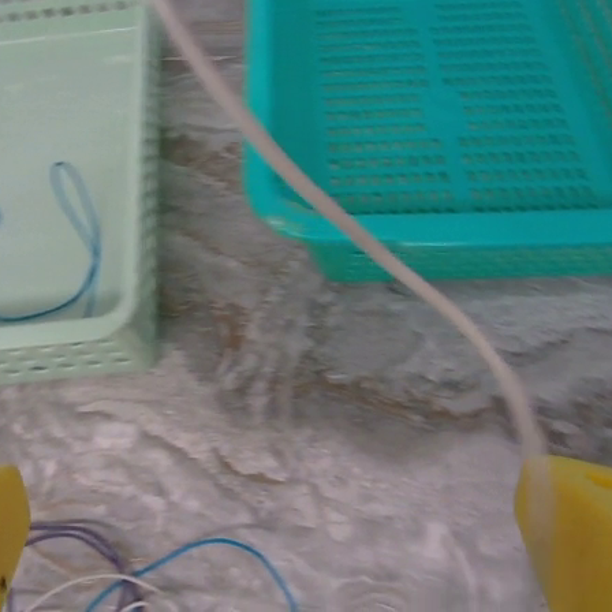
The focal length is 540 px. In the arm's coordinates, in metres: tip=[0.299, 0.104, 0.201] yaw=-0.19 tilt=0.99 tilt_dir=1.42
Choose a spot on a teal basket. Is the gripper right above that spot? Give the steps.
Teal basket: pixel (496, 109)
Spot straight below the gripper: (298, 563)
Offset right in the picture ≈ 0.157 m
Offset up in the picture ≈ 0.287 m
Picture right, in the arm's axes = (cos(yaw), sin(yaw)) = (cos(-0.19), sin(-0.19)) = (0.982, -0.189)
Picture up, in the arm's axes = (-sin(yaw), cos(yaw)) = (0.189, 0.982)
Move = offset right × picture right + offset up × picture up = 0.157 × (0.982, -0.189) + 0.287 × (0.189, 0.982) = (0.208, 0.252) m
New position = tip + move = (0.299, 0.104) + (0.208, 0.252) = (0.507, 0.356) m
Length of the move = √(0.208² + 0.252²) = 0.327 m
Lined up (within 0.02 m)? 0.327 ≥ 0.02, so no
